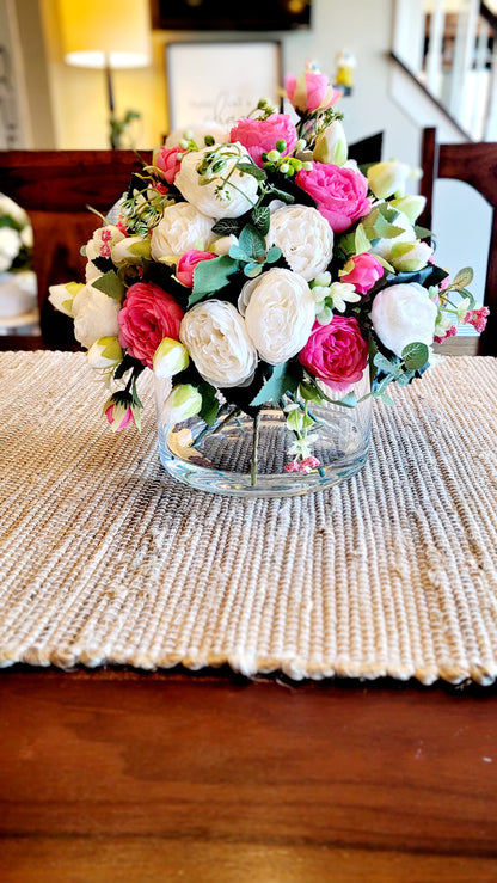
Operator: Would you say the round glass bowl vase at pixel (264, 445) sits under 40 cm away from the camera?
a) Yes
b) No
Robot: b)
